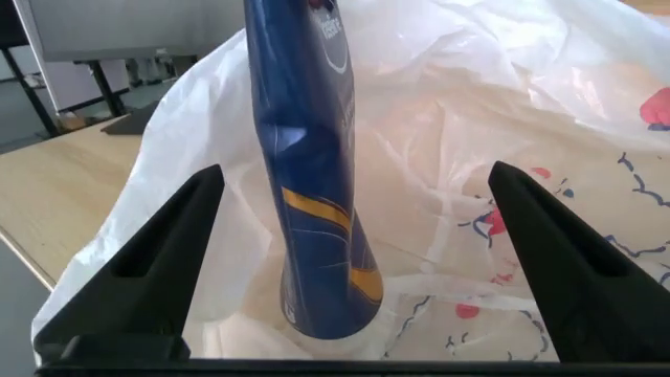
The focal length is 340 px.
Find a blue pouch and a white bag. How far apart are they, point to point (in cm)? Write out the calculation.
Blue pouch: at (331, 288), depth ≈ 12.0 cm
White bag: at (515, 82), depth ≈ 21.6 cm
Offset in the image plane ≈ 15.7 cm
Depth offset = 21.6 − 12.0 = 9.6 cm
Straight-line distance = √(offset in the image plane² + depth offset²) = √(15.7² + 9.6²) = 18.4 cm
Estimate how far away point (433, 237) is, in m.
0.244
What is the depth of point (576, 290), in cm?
7.8
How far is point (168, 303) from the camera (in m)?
0.079
